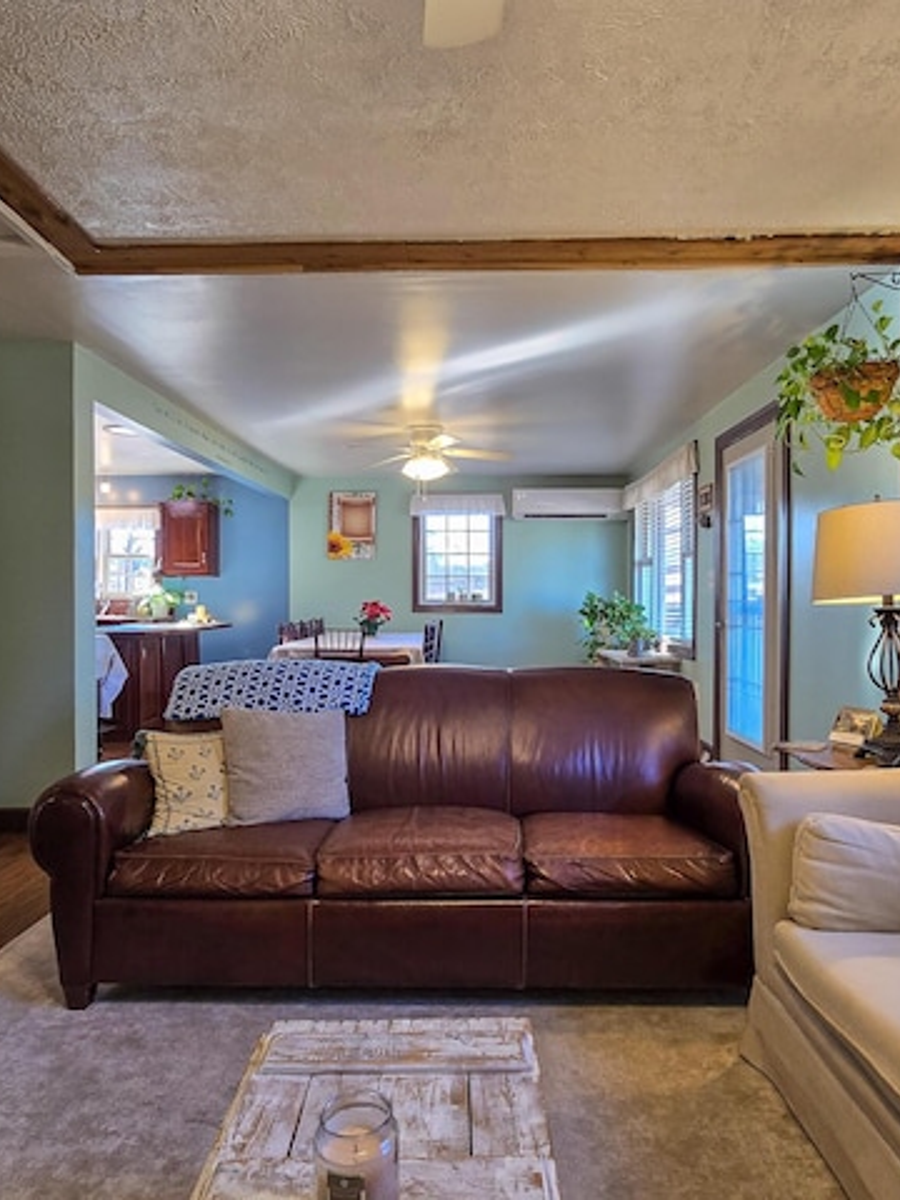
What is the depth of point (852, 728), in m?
2.807
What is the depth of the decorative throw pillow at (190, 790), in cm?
253.1
